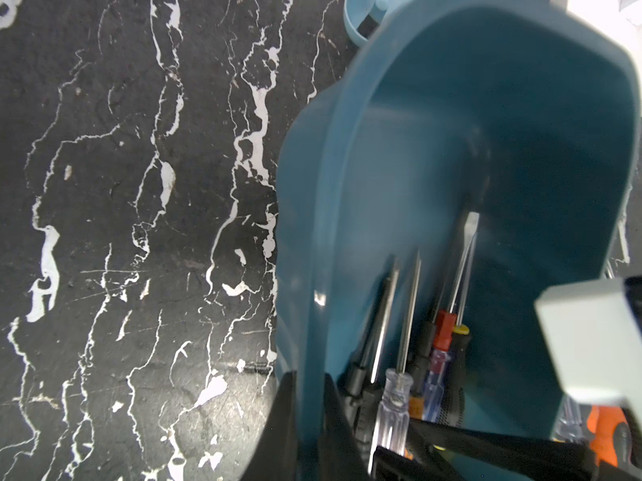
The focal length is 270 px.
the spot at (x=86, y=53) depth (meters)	0.154
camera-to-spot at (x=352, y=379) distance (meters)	0.169
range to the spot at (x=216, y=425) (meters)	0.175
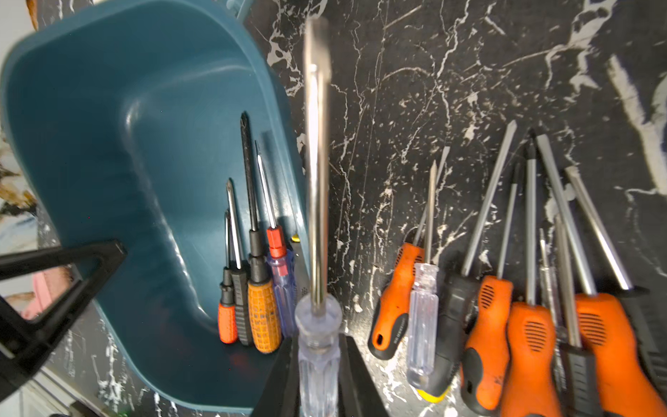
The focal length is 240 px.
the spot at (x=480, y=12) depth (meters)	0.171
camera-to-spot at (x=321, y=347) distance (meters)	0.084
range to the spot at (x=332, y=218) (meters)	0.213
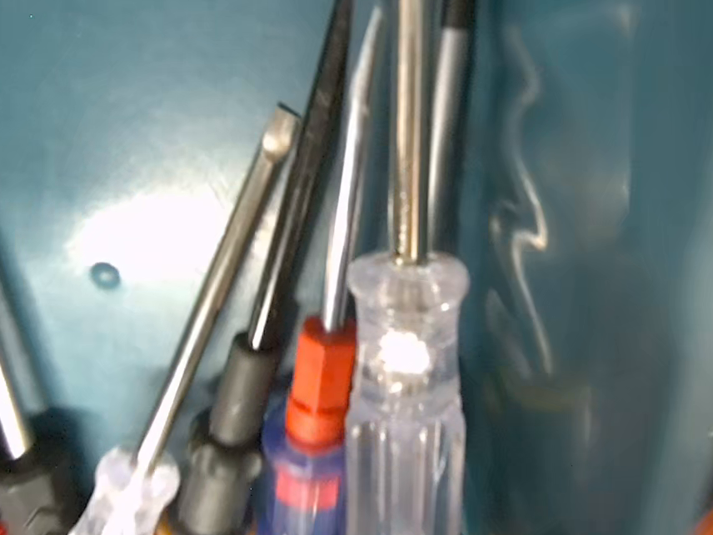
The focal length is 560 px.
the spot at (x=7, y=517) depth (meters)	0.121
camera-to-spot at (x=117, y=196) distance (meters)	0.106
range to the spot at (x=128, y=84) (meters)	0.099
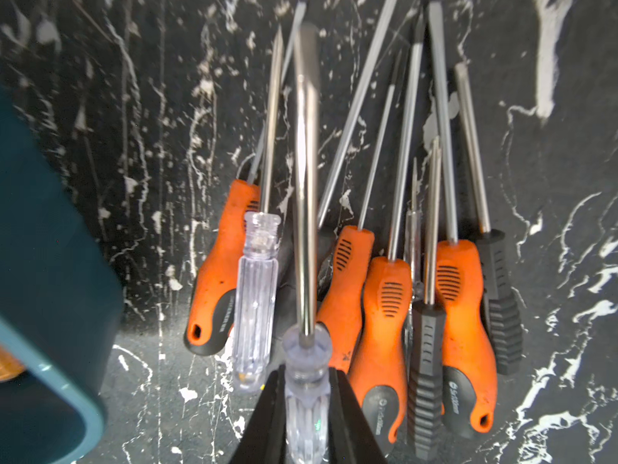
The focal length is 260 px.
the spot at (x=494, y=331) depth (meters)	0.130
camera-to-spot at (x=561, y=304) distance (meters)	0.144
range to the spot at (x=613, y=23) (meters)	0.107
